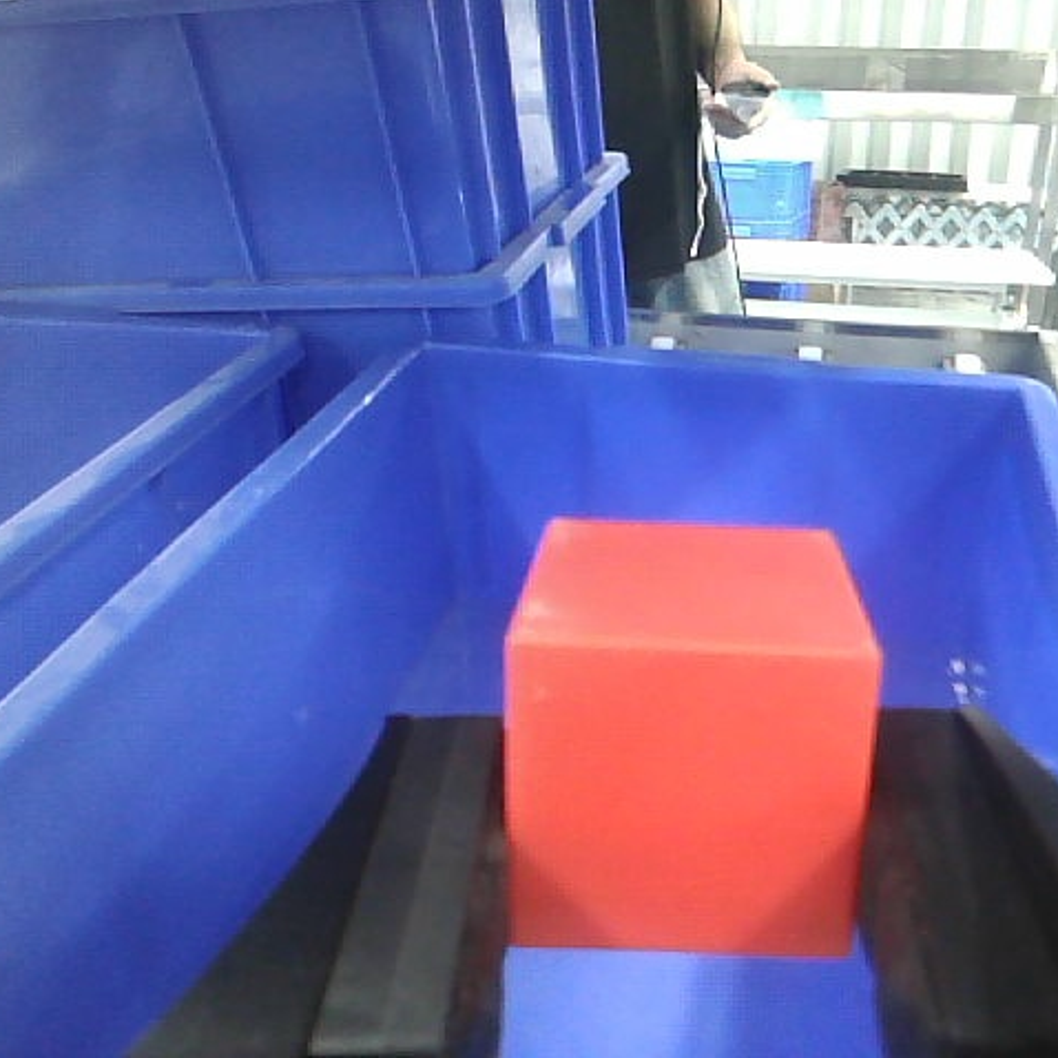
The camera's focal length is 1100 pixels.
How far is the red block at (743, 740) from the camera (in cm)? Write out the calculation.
Real span ≈ 3.6 cm
Endpoints: (504, 731), (876, 745)
Span in pixels = √((876 − 504)² + (745 − 731)²) = 372 px
Depth = focal length × real span ÷ span in pixels = 1100 × 3.6 ÷ 372 = 10.6 cm
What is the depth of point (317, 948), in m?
0.080
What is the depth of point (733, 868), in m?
0.112
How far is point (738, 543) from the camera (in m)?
0.135
